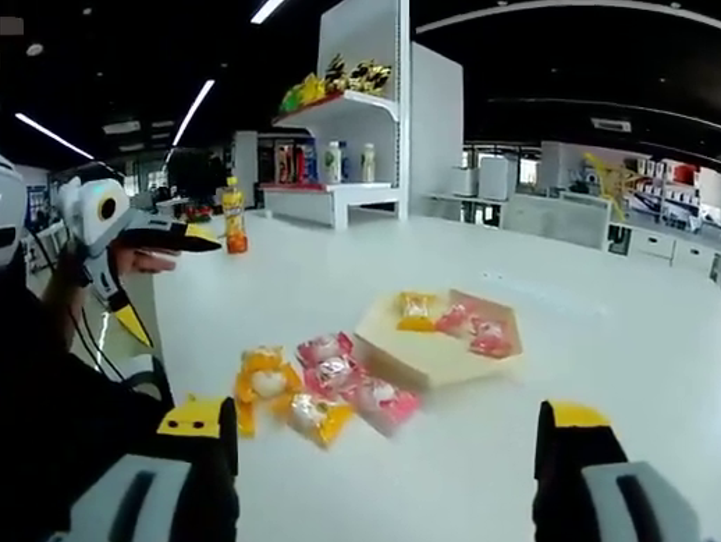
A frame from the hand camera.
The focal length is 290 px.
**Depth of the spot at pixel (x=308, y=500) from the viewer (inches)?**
Depth: 6.5 in.

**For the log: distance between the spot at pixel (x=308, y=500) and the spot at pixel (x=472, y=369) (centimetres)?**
Around 20.2 cm.

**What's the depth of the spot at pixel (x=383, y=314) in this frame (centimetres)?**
Close to 40.8 cm.

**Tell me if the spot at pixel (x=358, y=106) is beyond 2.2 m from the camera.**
No.

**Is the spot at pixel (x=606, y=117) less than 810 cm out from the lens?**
Yes.

